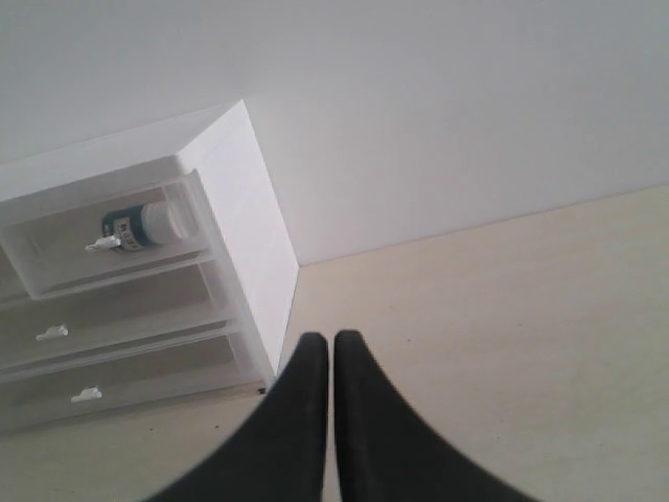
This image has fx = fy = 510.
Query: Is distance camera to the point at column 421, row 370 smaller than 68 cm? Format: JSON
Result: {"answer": true}
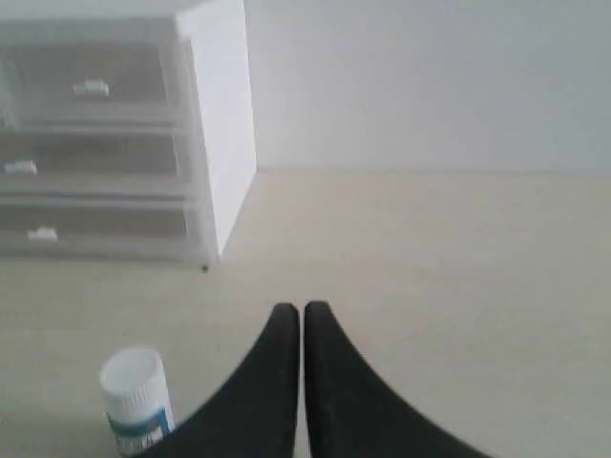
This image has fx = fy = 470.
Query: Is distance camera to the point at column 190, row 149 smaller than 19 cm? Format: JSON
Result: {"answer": false}
